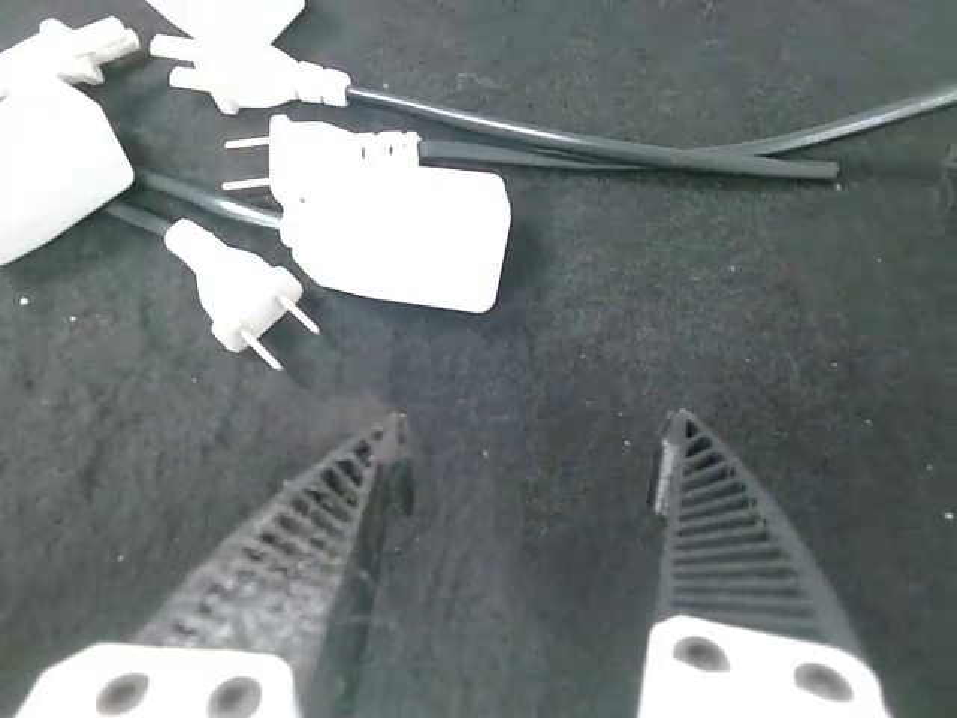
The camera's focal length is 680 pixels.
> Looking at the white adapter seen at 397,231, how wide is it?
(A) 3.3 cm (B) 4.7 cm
A
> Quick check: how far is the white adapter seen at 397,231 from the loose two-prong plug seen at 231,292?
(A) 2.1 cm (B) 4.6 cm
B
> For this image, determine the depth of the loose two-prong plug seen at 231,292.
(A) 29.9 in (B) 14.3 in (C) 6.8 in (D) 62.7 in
C
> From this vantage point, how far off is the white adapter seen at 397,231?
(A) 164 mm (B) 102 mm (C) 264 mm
A
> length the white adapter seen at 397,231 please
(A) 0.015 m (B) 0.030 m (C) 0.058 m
C
